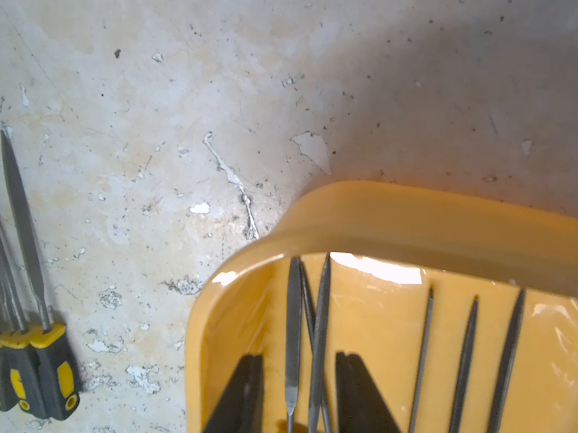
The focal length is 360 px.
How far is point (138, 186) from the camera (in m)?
0.180
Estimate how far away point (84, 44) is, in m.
0.162
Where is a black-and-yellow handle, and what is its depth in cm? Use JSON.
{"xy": [59, 384], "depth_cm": 22.6}
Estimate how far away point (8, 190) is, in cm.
20.1
